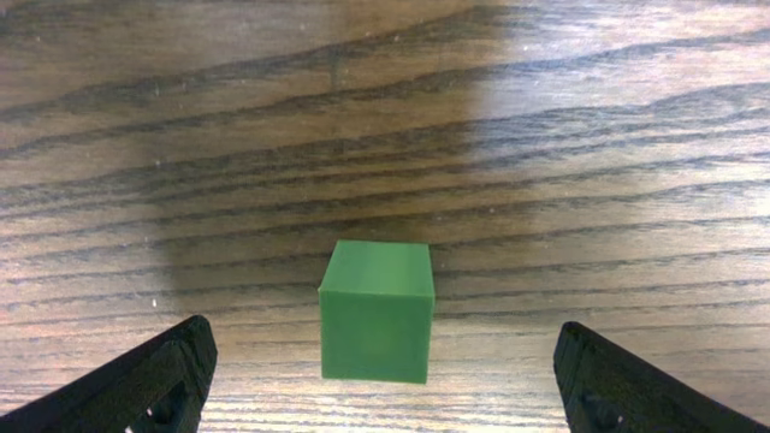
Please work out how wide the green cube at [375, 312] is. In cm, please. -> About 2.5 centimetres.
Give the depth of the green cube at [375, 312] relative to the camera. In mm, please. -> About 88 millimetres.
